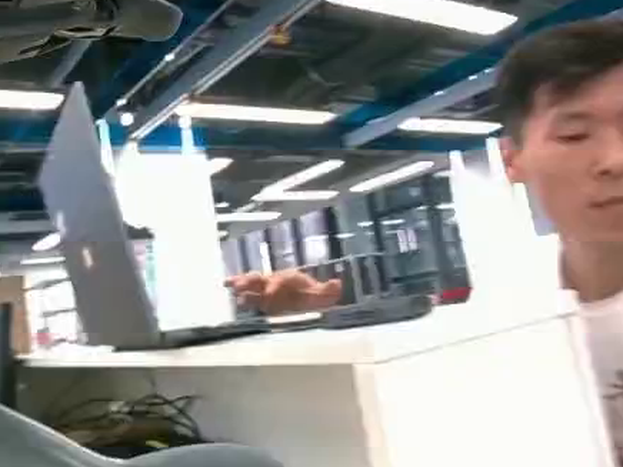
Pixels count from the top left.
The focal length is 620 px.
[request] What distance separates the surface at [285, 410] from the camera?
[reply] ~76.0 cm
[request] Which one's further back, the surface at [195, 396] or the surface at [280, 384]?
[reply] The surface at [195, 396]
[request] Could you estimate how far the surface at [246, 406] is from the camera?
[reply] ~81.3 cm
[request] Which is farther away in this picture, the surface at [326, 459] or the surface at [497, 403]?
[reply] The surface at [326, 459]
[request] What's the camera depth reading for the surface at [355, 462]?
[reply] ~67.6 cm
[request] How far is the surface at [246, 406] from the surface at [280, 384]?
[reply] ~7.9 cm
